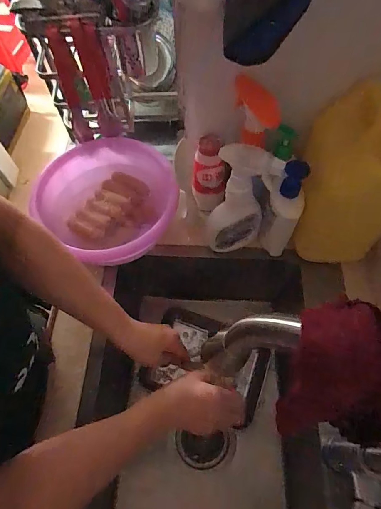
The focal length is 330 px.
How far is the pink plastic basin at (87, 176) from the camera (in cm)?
65.0
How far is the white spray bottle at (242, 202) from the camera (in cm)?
56.4
